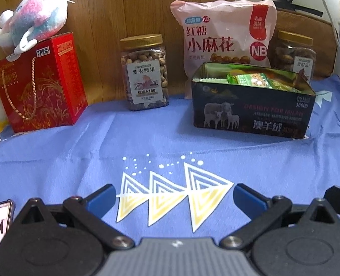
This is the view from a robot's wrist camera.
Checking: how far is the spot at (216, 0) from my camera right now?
around 35.2 cm
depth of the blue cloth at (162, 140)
around 29.9 cm
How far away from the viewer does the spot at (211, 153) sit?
around 25.9 cm
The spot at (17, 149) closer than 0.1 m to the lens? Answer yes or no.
no
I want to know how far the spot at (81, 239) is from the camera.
around 5.6 cm
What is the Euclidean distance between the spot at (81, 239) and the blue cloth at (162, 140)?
around 24.6 cm
